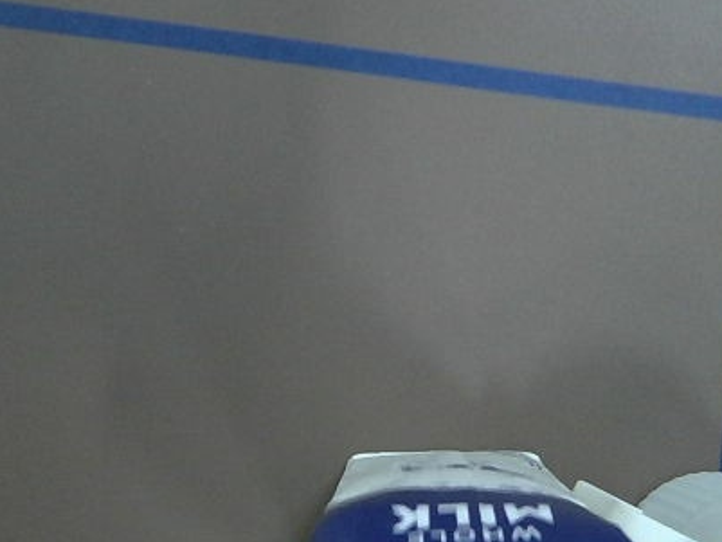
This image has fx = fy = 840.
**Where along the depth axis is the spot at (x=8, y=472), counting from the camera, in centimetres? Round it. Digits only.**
32

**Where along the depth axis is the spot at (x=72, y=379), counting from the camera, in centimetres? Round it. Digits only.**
32

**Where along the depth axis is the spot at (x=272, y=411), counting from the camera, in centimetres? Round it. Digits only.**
32

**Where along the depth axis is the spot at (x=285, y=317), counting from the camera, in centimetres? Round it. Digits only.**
33

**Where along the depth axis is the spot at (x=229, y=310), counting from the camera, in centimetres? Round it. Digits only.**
33

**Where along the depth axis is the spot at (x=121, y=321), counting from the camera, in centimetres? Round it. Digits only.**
33

